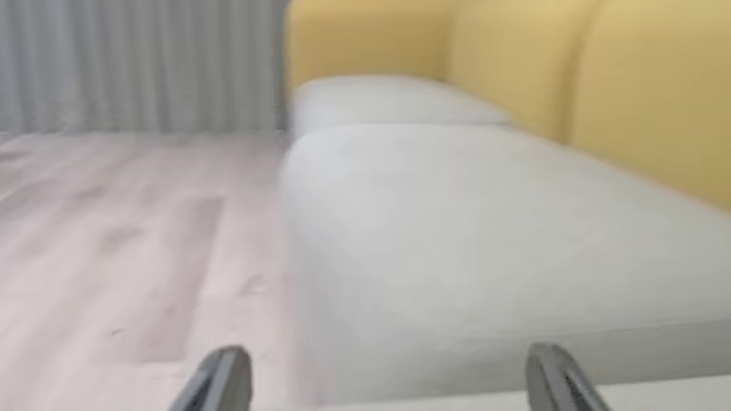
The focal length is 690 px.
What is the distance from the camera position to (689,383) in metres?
0.434

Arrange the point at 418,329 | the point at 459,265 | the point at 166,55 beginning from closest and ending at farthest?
the point at 418,329
the point at 459,265
the point at 166,55

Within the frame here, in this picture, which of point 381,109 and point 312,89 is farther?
point 312,89

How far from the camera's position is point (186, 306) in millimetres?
1472

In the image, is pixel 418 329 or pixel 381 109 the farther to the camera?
pixel 381 109

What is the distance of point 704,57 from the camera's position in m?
1.158

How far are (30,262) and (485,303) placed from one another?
144.7cm

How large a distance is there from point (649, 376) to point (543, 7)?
148.3 cm

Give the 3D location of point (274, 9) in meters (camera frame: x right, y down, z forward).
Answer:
(-0.452, -0.961, 3.633)

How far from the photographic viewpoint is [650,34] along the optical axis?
1.346m

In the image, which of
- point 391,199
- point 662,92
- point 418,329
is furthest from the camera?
point 662,92

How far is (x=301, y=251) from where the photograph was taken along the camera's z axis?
1.140 m

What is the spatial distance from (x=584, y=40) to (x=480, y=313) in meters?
1.235

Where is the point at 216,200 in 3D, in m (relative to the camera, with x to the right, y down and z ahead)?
(-0.501, -0.011, 2.364)

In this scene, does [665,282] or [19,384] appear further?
[19,384]

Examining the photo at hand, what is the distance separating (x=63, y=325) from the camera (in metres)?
1.378

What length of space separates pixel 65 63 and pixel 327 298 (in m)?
3.137

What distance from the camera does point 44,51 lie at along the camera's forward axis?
11.585ft

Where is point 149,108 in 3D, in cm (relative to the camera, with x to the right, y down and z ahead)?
(-109.9, -48.3, 366.0)

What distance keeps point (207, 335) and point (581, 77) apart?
1.022 meters

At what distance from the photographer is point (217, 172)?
275.9 cm

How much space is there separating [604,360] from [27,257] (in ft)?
5.202

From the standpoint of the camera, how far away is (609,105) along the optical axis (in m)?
1.488
